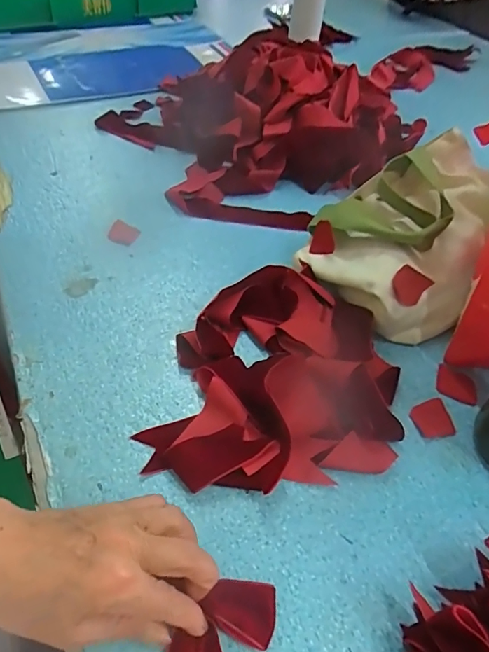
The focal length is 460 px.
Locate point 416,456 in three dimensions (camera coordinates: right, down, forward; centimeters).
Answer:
(13.9, 10.7, 37.7)

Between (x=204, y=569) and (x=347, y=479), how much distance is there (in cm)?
14.1

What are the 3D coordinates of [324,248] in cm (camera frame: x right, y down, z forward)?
(8.3, -7.9, 49.8)

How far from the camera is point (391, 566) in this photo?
0.313 metres

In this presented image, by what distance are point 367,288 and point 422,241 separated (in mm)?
69

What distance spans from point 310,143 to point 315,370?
382 millimetres

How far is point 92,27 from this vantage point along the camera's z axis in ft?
3.557

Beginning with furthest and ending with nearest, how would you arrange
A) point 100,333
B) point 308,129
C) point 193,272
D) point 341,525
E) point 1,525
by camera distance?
point 308,129, point 193,272, point 100,333, point 341,525, point 1,525

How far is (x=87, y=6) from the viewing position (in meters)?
1.071

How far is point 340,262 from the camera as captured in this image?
0.489m

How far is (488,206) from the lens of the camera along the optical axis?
0.506 meters

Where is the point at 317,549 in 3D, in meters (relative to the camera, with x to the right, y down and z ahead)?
(0.051, 0.158, 0.316)

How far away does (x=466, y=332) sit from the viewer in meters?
0.417

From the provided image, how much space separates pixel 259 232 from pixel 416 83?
613 millimetres

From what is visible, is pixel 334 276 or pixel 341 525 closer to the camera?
pixel 341 525

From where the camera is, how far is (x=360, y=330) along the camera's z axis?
450mm

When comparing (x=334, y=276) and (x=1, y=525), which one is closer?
(x=1, y=525)

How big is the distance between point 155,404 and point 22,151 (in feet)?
1.714

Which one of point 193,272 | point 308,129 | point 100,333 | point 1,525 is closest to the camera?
point 1,525

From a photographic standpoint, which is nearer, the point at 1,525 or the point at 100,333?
the point at 1,525

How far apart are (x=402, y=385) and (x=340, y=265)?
0.139 metres

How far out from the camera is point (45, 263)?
1.690 ft

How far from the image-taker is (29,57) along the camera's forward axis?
995 mm
